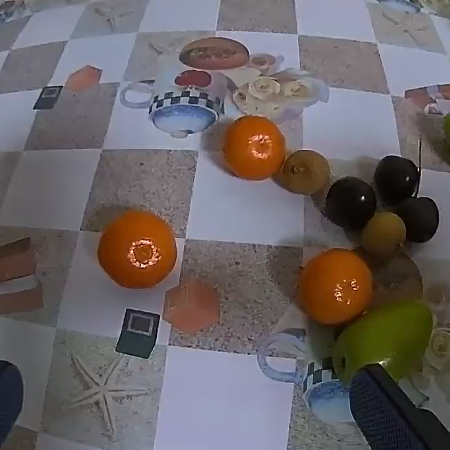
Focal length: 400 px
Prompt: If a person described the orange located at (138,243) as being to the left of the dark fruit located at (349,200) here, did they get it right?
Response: Yes.

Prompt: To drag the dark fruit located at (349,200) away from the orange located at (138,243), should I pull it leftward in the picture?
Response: No.

